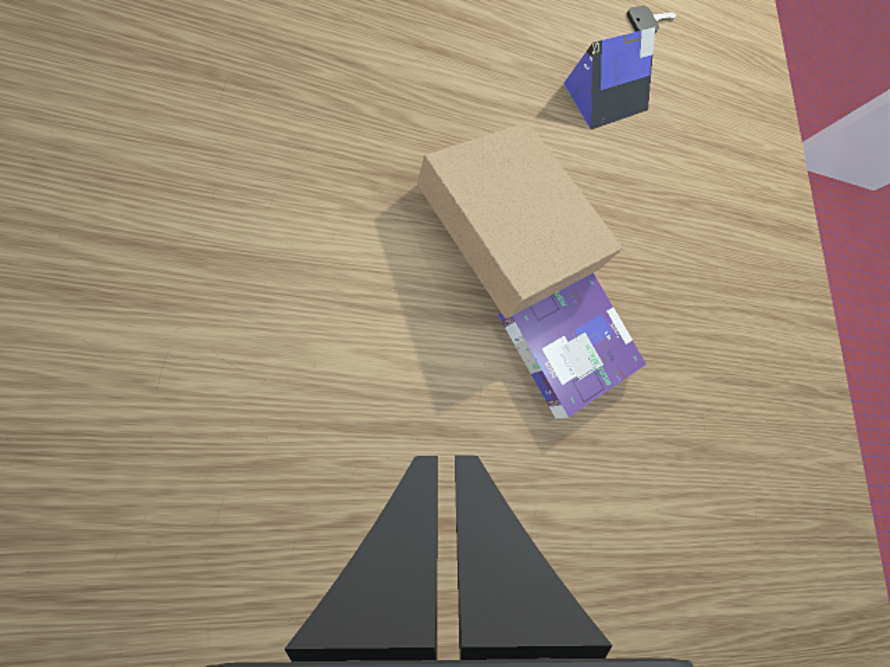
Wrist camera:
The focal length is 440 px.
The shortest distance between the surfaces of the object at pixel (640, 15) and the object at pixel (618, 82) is 2 in.
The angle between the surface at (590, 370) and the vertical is 90°.
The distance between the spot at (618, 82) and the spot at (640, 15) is 4 in.
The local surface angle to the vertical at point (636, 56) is 49°.
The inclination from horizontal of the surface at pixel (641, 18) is 1°.
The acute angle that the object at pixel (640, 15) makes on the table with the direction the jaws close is 25°.
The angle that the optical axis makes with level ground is 68°.
